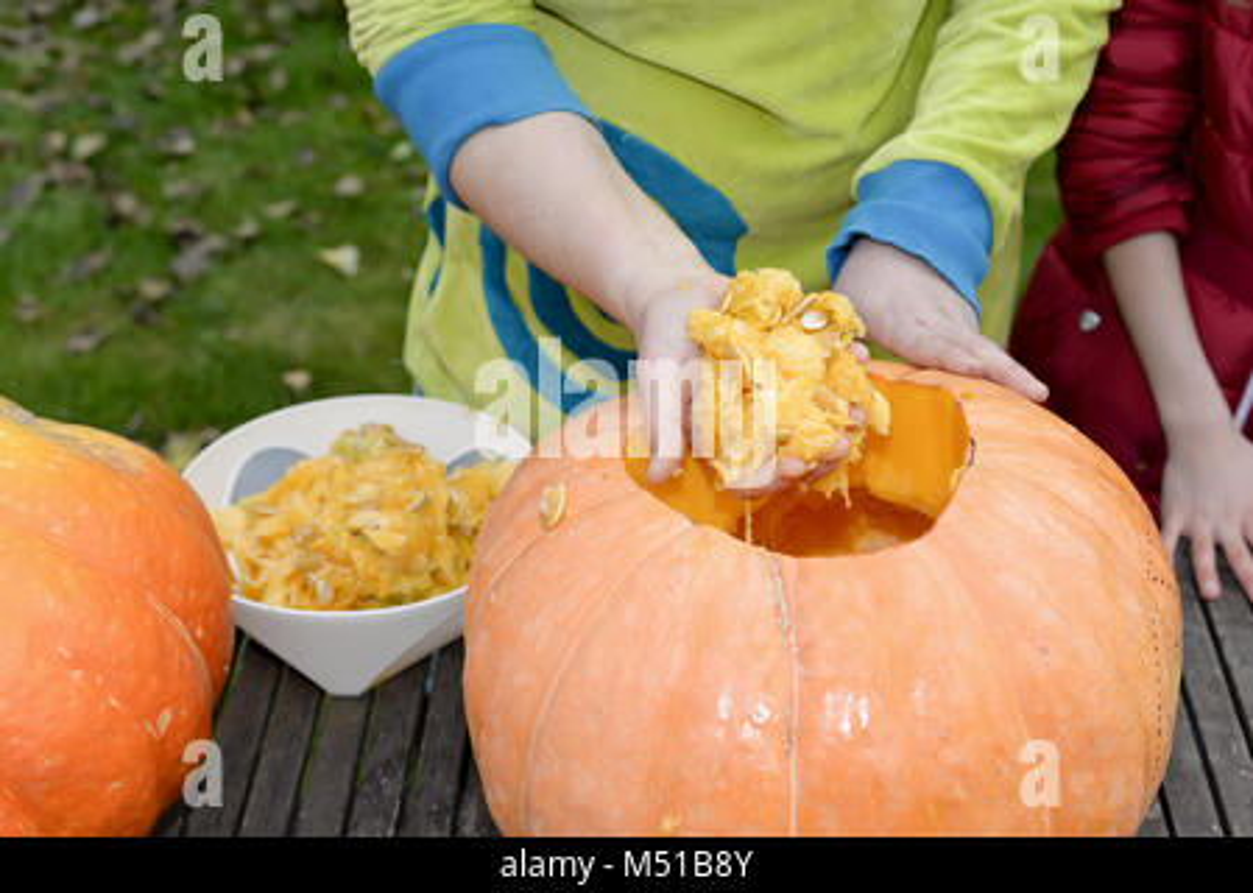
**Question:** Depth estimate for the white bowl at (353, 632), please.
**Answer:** Roughly 119.8 cm.

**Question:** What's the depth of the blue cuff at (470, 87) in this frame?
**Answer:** Roughly 128.0 cm.

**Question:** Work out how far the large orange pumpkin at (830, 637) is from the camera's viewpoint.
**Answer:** Roughly 103.4 cm.

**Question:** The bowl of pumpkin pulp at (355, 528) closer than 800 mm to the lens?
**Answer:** No.

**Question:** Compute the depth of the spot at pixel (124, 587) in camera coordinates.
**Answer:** Roughly 111.0 cm.

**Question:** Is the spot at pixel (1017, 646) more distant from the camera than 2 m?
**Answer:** No.

